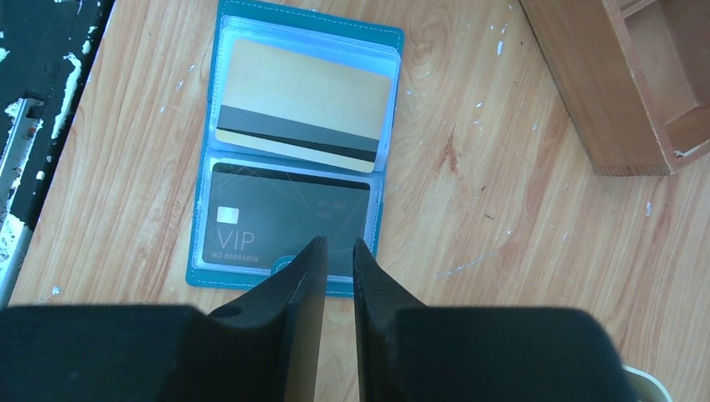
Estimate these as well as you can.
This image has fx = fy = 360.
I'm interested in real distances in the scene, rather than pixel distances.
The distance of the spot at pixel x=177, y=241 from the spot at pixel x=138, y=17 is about 12.1cm.
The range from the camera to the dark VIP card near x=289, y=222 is 19.6cm.
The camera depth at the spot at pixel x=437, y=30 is 21.6cm.
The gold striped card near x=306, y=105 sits 19.2cm from the camera.
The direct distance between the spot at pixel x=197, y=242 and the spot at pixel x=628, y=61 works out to 24.1cm.
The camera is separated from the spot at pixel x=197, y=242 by 19.1cm.
